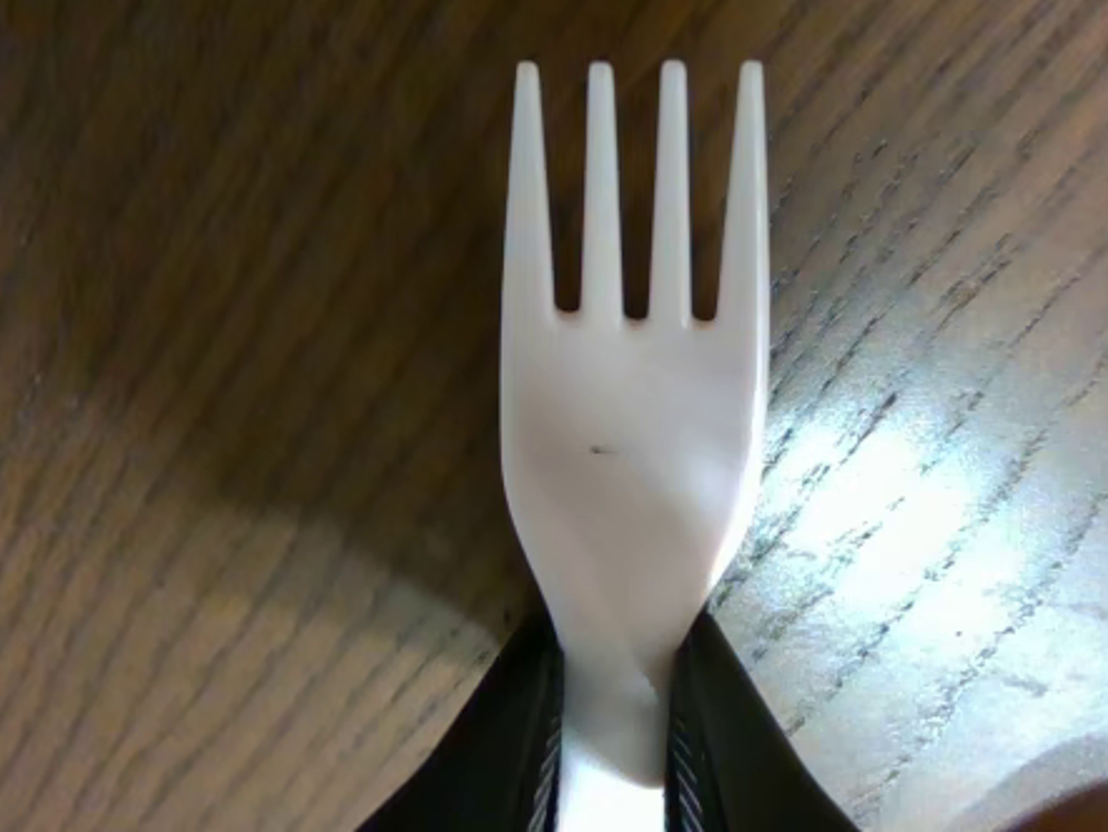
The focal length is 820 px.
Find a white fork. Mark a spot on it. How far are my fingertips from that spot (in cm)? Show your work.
Where the fingertips would meet: at (610, 676), depth ≈ 9.5 cm
White fork: at (632, 394), depth ≈ 7.7 cm
Forward = object depth − fingertip depth = 7.7 − 9.5 = -1.8 cm
Right of the fingertips ≈ 0.2 cm
Down from the fingertips ≈ -3.3 cm
Distance = √(forward² + right² + down²) = √((-1.8)² + 0.2² + (-3.3)²) = 3.8 cm
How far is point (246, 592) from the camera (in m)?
0.093
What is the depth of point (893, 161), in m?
0.072
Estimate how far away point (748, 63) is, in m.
0.068
